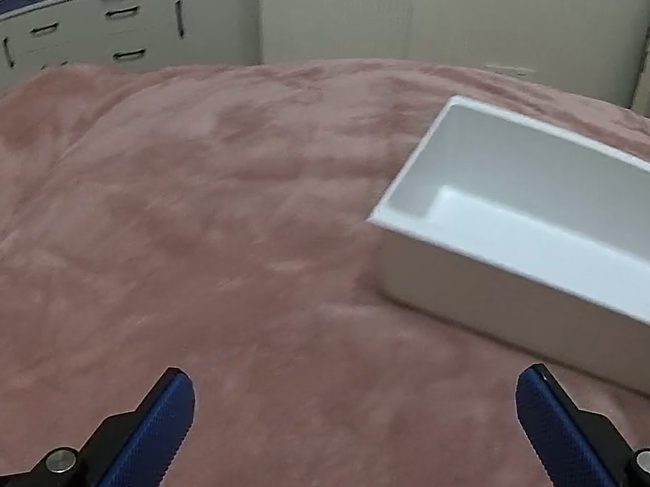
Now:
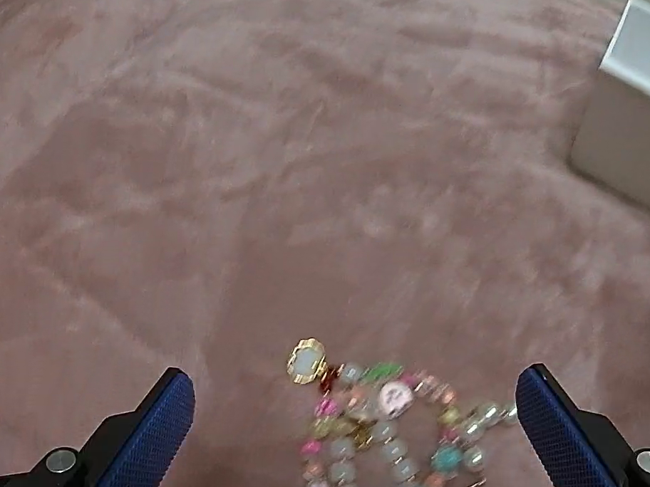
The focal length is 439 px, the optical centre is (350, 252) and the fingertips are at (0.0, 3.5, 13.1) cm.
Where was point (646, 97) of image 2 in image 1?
[416, 240]
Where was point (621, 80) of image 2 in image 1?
[390, 229]
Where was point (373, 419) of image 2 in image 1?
out of view
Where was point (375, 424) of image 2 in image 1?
out of view
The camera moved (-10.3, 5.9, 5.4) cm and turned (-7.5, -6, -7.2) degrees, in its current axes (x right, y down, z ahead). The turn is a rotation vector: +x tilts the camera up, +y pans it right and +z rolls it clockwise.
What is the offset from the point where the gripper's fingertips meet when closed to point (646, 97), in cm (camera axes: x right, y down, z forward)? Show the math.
Match in image 1: (416, 240)
Lens distortion: too large to triangulate
Depth by eye ≈ 20.7 cm
Right of the camera ≈ 17.8 cm
Down from the camera ≈ -9.3 cm
Offset = (right, down, depth) − fingertips = (17.8, -9.3, 20.7) − (0.0, 3.5, 13.1) = (17.8, -12.8, 7.6) cm
Between the fingers? no
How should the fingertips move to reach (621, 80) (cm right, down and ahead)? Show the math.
Match in image 1: (390, 229)
Lens distortion: too large to triangulate
Depth by eye ≈ 20.8 cm
Right of the camera ≈ 15.9 cm
Down from the camera ≈ -10.1 cm
Offset = (right, down, depth) − fingertips = (15.9, -10.1, 20.8) − (0.0, 3.5, 13.1) = (15.9, -13.6, 7.7) cm
Between the fingers? no
